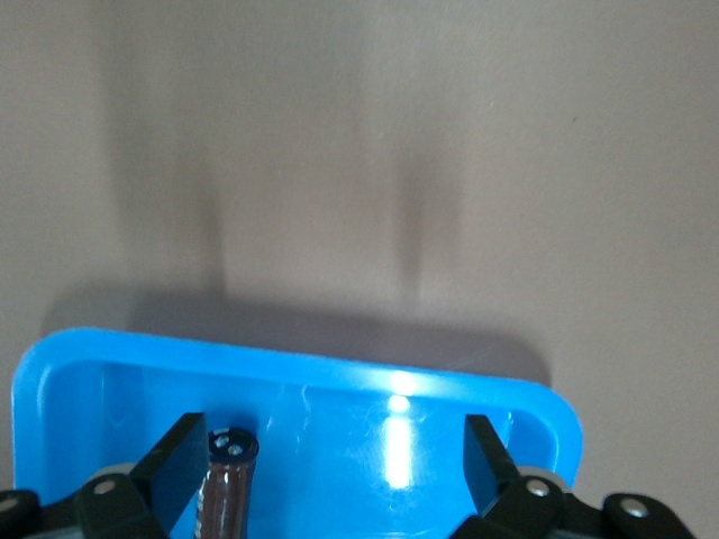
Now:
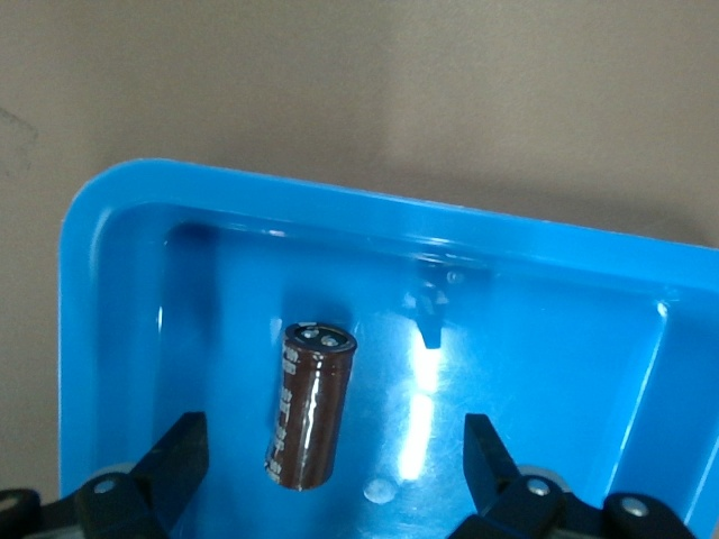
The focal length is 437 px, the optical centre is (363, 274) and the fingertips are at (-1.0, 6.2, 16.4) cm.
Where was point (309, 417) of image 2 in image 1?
[221, 512]
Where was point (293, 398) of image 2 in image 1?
[206, 497]
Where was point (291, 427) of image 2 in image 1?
[206, 521]
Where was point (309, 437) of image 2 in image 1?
[222, 528]
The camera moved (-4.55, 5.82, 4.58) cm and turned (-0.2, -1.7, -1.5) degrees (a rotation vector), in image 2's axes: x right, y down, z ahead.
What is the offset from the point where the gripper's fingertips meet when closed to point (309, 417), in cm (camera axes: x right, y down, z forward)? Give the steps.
Match in image 1: (221, 512)
Lens distortion: small
With the camera's turn undone = (221, 512) rotated by (0.2, 1.7, 1.5) degrees = (229, 504)
Parallax in y = 504 − 417 = 87 px
Pixels from centre = 504 − 274 = 230 px
Depth = (focal length × move down − pixels from centre × move ahead) / parallax = (437 × 5.82 − 230 × 4.58) / 87 = (2543.34 − 1053.4) / 87 = 1489.94 / 87 = 17.1 cm
Right of the camera = (x − centre x) × depth / focal length = (309 − 363) × 17.1 / 437 = -2.1 cm
Down from the camera = (y − centre y) × depth / focal length = (417 − 274) × 17.1 / 437 = 5.6 cm
From the fingertips = (right, down, depth) − fingertips = (-2.1, 5.6, 17.1) − (-1.0, 6.2, 16.4) = (-1.1, -0.6, 0.7) cm
Between the fingers? maybe
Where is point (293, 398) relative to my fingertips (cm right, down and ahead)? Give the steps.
Match in image 1: (206, 497)
Lens distortion: small
With the camera's turn undone = (206, 497) rotated by (0.2, 1.7, 1.5) degrees = (215, 489)
Parallax in y = 489 − 398 = 91 px
Pixels from centre = 489 − 274 = 215 px
Depth = (focal length × move down − pixels from centre × move ahead) / parallax = (437 × 5.82 − 215 × 4.58) / 91 = (2543.34 − 984.7) / 91 = 1558.64 / 91 = 17.1 cm
Right of the camera = (x − centre x) × depth / focal length = (293 − 363) × 17.1 / 437 = -2.7 cm
Down from the camera = (y − centre y) × depth / focal length = (398 − 274) × 17.1 / 437 = 4.9 cm
From the fingertips = (right, down, depth) − fingertips = (-2.7, 4.9, 17.1) − (-1.0, 6.2, 16.4) = (-1.7, -1.3, 0.7) cm
Between the fingers? maybe
